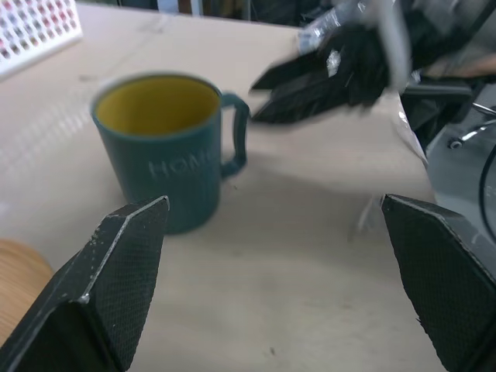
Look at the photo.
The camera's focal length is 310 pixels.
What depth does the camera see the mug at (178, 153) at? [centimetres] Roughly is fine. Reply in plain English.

The distance between the lens and the mug at (178, 153) is 18 cm.

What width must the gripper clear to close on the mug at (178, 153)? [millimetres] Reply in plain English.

The physical width of the mug at (178, 153) comes out to 100 mm.

